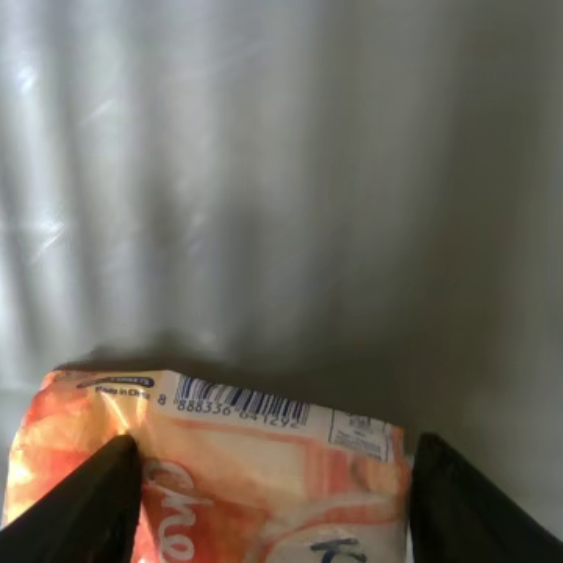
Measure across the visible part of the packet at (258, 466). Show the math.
True span ~ 7.3 cm
Opposite edges: (10, 466), (407, 466)
Span in the image = 407 - 10 = 397 px
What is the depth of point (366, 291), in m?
0.09
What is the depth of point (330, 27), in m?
0.08
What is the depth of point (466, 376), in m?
0.10
